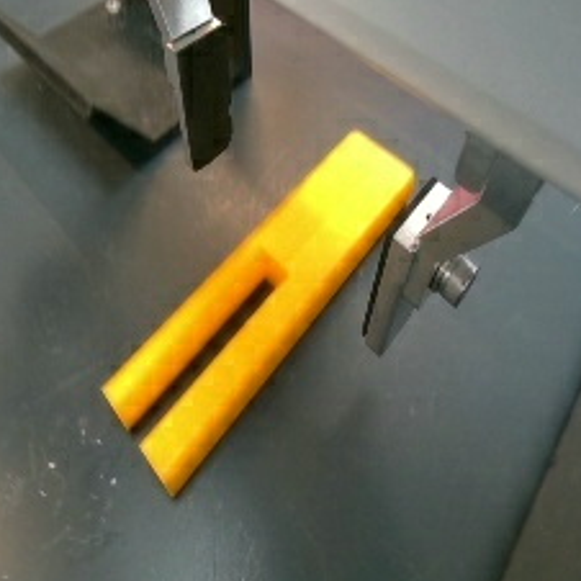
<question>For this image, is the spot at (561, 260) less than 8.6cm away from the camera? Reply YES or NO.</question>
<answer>NO.</answer>
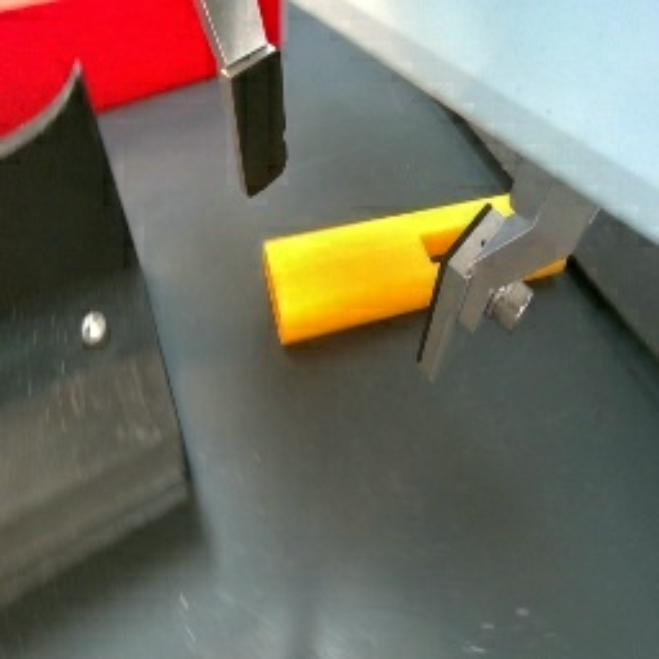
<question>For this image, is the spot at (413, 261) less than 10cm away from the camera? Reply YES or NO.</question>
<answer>NO.</answer>
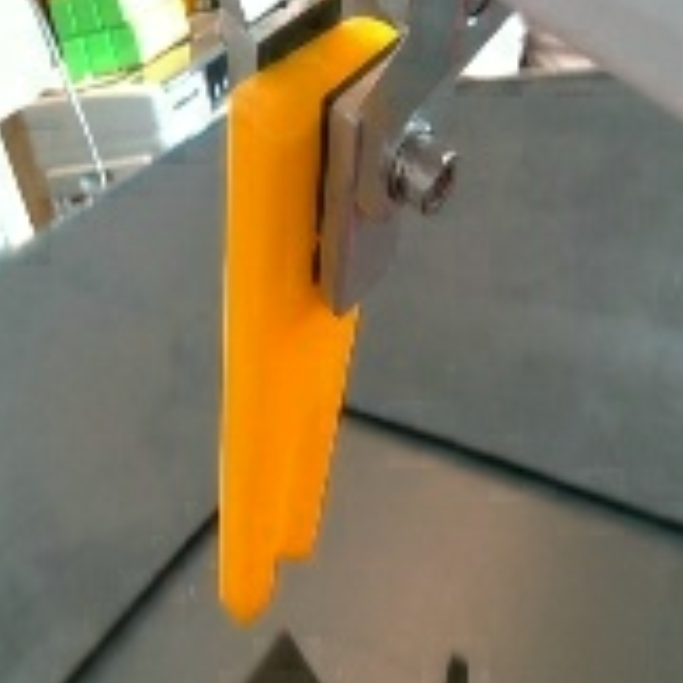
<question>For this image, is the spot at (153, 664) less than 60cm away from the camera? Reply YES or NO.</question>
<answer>YES.</answer>
